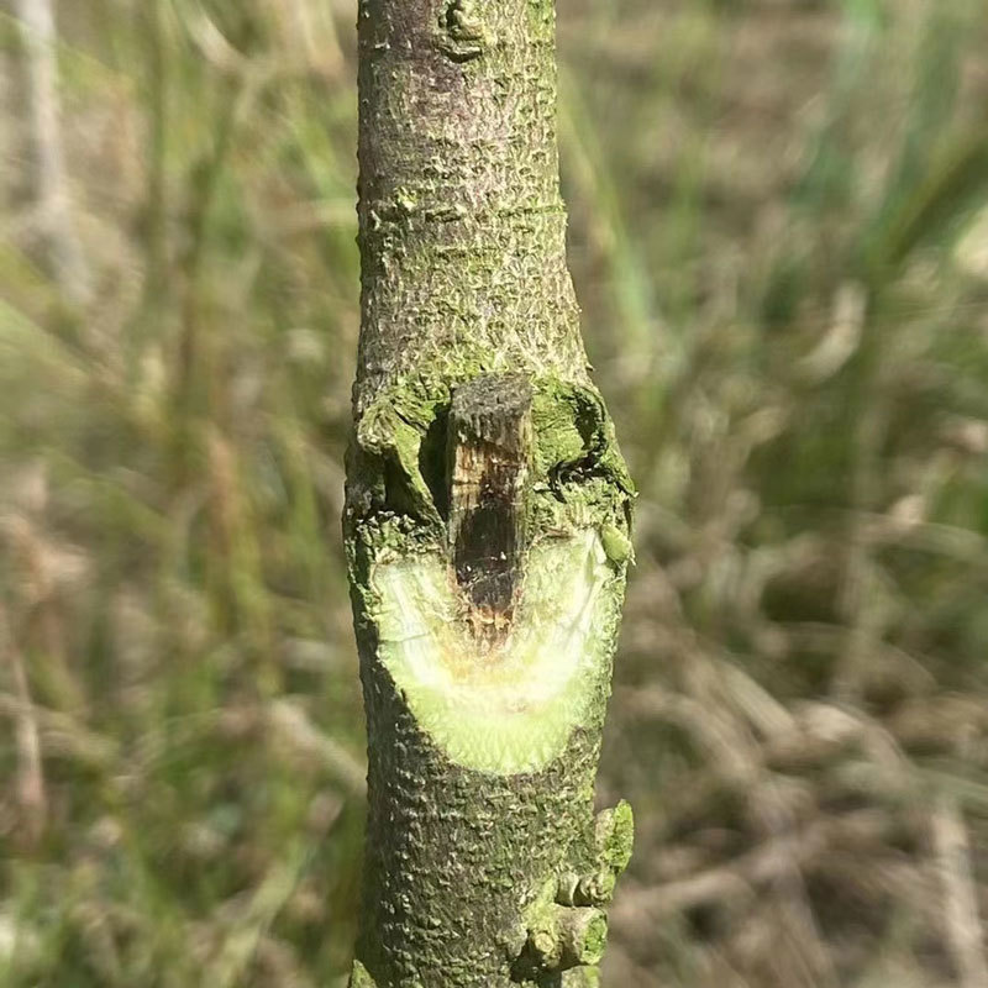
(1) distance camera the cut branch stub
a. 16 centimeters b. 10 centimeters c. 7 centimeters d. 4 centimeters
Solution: a.
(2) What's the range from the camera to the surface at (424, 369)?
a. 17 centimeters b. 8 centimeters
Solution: a.
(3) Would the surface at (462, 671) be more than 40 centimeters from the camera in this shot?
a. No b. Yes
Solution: a.
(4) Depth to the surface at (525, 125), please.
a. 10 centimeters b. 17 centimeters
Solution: b.
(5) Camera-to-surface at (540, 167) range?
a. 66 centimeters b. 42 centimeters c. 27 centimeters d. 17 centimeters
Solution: d.
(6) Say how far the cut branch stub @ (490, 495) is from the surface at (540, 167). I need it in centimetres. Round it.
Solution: 3 centimeters
